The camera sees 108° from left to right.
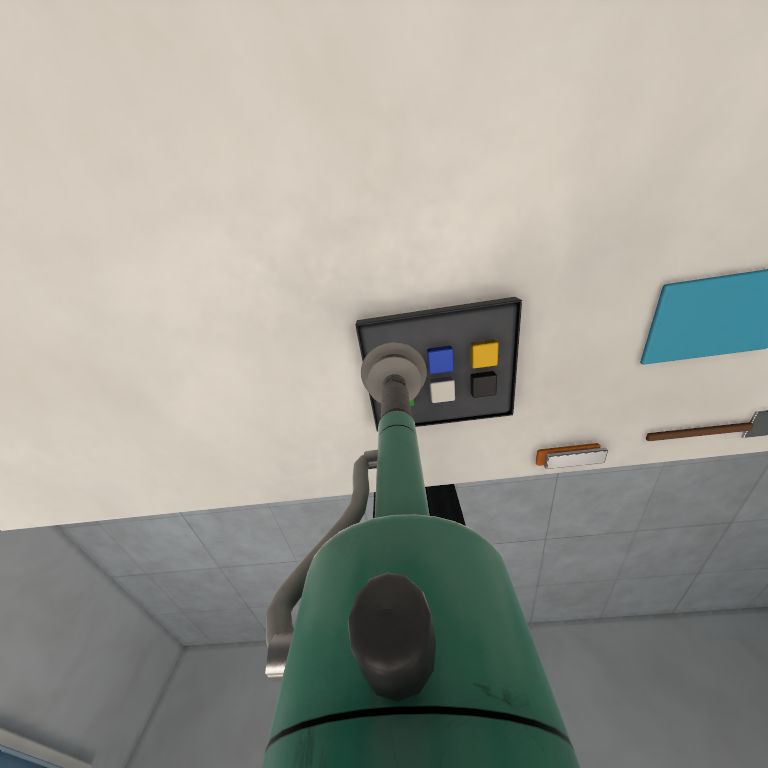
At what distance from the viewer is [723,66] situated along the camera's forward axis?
0.28 meters

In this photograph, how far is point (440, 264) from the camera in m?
0.37

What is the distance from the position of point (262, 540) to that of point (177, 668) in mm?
1967

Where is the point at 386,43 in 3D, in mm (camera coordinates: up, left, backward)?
(339, -2, -278)

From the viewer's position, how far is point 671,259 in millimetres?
368

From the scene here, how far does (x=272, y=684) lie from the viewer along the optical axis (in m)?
2.39

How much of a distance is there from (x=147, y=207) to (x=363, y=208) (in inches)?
10.44

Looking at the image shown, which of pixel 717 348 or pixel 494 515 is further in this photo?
pixel 494 515

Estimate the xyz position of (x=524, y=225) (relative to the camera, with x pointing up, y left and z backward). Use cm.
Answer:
(19.9, -17.6, -35.0)

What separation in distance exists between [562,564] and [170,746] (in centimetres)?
333.2

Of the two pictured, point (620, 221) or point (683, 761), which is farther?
point (683, 761)

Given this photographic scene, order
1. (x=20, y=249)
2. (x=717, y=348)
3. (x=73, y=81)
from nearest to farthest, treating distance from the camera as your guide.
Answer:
(x=73, y=81), (x=20, y=249), (x=717, y=348)

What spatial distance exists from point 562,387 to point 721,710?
11.090 ft

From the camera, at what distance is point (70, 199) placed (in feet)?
1.11

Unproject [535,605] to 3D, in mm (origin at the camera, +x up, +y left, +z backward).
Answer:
(-1874, -1281, -2360)

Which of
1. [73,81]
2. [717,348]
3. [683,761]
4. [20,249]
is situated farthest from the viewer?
[683,761]

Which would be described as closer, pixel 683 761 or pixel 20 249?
pixel 20 249

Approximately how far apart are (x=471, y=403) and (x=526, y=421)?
0.402 ft

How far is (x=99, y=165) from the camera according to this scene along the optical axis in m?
0.32

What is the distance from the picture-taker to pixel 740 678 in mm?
2042

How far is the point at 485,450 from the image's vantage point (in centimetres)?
51.9

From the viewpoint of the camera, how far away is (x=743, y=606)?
7.734 feet

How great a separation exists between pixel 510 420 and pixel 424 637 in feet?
1.65
